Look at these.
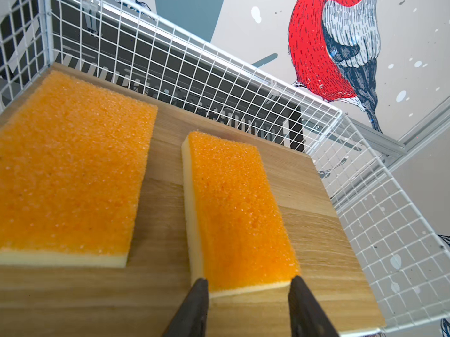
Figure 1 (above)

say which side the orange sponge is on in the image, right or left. Left
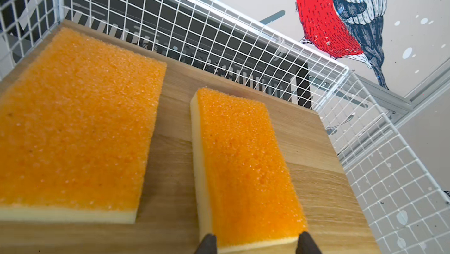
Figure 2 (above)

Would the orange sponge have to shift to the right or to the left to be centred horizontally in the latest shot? Right
